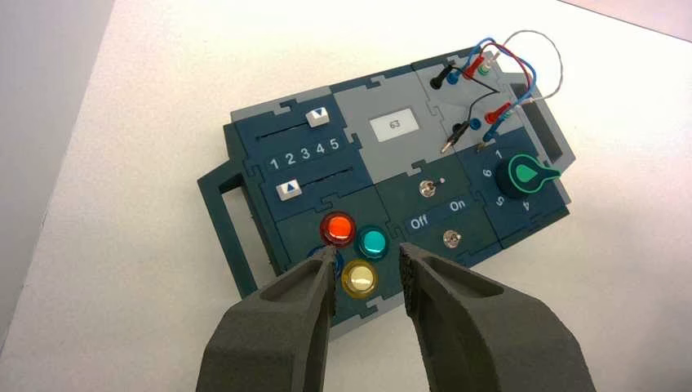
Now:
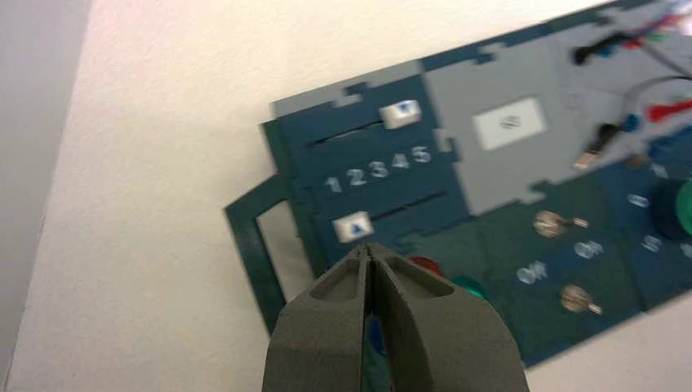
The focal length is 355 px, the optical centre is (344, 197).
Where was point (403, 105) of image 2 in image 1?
[318, 110]
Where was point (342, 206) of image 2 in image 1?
[281, 177]
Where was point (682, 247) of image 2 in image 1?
[523, 203]
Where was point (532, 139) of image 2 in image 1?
[410, 134]
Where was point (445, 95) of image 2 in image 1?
[348, 107]
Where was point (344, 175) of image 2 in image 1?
[283, 157]
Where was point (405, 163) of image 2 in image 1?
[325, 149]
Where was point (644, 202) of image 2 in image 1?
[489, 174]
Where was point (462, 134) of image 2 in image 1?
[362, 131]
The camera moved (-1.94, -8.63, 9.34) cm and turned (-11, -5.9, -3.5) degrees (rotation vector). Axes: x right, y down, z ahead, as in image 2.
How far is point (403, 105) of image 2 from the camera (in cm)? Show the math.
Same point in image 1: (318, 110)
Lens distortion: small
Corrected for the turn = (318, 110) rotated by (11, 5.9, 3.5) degrees = (362, 33)
Parallax in y = 33 - 105 = -72 px
Pixels from centre = 33 - 197 = -164 px
Depth = (focal length × move down - pixels from centre × move ahead) / parallax = (355 × (-8.63) - (-164) × 9.34) / (-72) = (-3063.65 - (-1531.76)) / (-72) = -1531.89 / (-72) = 21.3 cm
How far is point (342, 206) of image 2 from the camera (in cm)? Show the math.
Same point in image 1: (281, 177)
Lens distortion: small
Corrected for the turn = (281, 177) rotated by (11, 5.9, 3.5) degrees = (320, 105)
Parallax in y = 105 - 206 = -101 px
Pixels from centre = 105 - 197 = -92 px
Depth = (focal length × move down - pixels from centre × move ahead) / parallax = (355 × (-8.63) - (-92) × 9.34) / (-101) = (-3063.65 - (-859.28)) / (-101) = -2204.37 / (-101) = 21.8 cm
